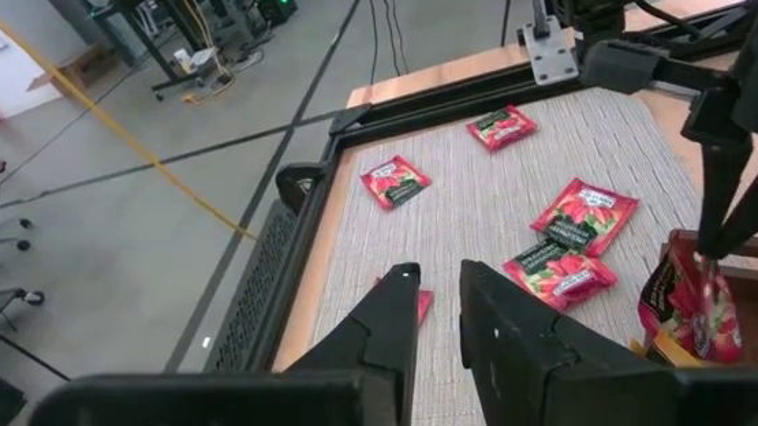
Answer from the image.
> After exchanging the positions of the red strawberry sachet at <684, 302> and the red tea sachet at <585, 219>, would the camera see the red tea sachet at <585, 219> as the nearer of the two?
yes
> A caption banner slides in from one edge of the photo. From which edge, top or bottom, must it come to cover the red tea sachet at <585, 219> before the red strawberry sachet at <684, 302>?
top
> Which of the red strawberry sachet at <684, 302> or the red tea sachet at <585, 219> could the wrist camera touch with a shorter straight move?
the red strawberry sachet
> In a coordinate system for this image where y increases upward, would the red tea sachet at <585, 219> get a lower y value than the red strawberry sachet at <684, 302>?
no
